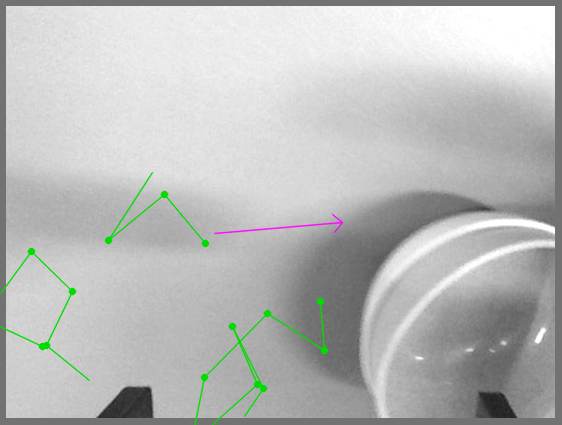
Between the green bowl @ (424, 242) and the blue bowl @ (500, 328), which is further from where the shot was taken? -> the blue bowl
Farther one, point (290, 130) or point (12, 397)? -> point (12, 397)
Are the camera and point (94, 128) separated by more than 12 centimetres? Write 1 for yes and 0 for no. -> 1
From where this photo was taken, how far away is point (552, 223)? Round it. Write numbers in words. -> thirty-one centimetres
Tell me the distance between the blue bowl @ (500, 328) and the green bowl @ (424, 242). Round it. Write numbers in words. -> ten centimetres
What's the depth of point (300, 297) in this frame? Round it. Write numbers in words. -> thirty-two centimetres
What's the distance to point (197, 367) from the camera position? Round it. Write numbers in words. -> thirty-three centimetres
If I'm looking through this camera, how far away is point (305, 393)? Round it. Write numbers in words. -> thirty-four centimetres
